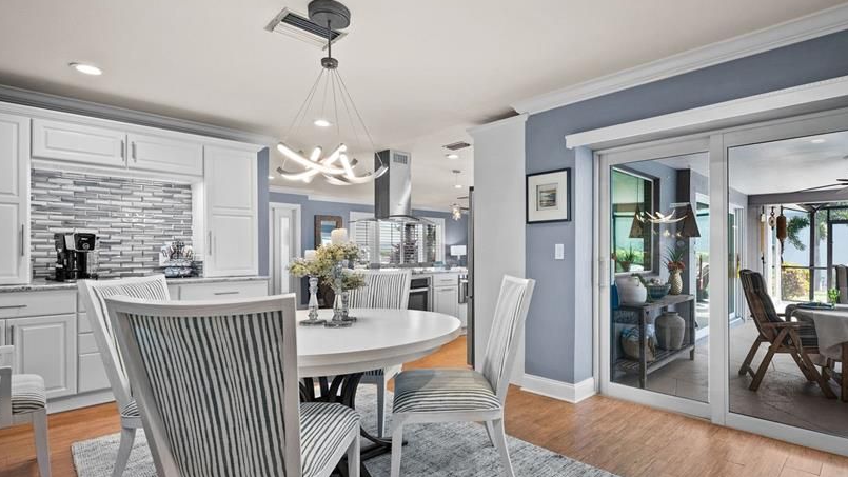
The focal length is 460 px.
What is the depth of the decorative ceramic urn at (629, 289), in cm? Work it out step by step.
Opposite edges: (617, 290), (647, 290)
Actual size ≈ 23.1 cm
Apparent size = 647 − 617 = 30 px
Distance from the camera = focal length × actual size ÷ apparent size = 460 × 23.1 ÷ 30 = 354.2 cm
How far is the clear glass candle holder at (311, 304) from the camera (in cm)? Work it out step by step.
Opposite edges: (308, 277), (315, 324)
Actual size ≈ 26.0 cm
Apparent size = √((315 − 308)² + (324 − 277)²) = 48 px
Distance from the camera = focal length × actual size ÷ apparent size = 460 × 26.0 ÷ 48 = 249.2 cm
